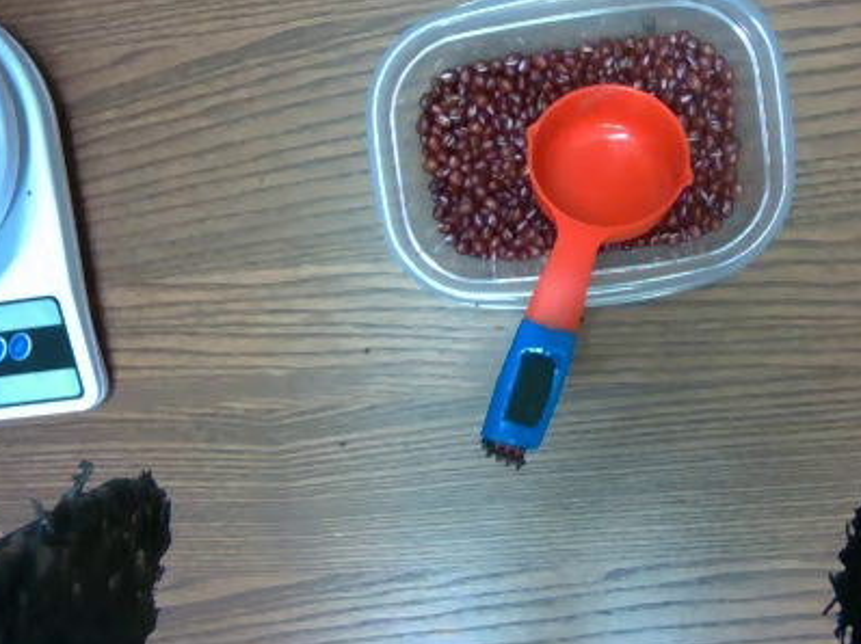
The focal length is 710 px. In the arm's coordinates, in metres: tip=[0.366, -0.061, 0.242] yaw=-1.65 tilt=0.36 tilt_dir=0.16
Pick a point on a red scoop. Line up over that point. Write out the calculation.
Red scoop: pixel (602, 167)
Where the gripper would land: (558, 319)
Offset right in the picture ~ 0.017 m
Offset up in the picture ~ 0.057 m
Picture right, in the arm's axes = (cos(yaw), sin(yaw)) = (cos(-1.65), sin(-1.65)) = (-0.079, -0.997)
Picture up, in the arm's axes = (-sin(yaw), cos(yaw)) = (0.997, -0.079)
Move = offset right * picture right + offset up * picture up = 0.017 * (-0.079, -0.997) + 0.057 * (0.997, -0.079) = (0.055, -0.021) m
Target = tip + move = (0.366, -0.061) + (0.055, -0.021) = (0.421, -0.082) m
Length of the move = sqrt(0.055**2 + (-0.021)**2) = 0.059 m
Lined up to begin with (within 0.02 m)? 0.059 >= 0.02, so no
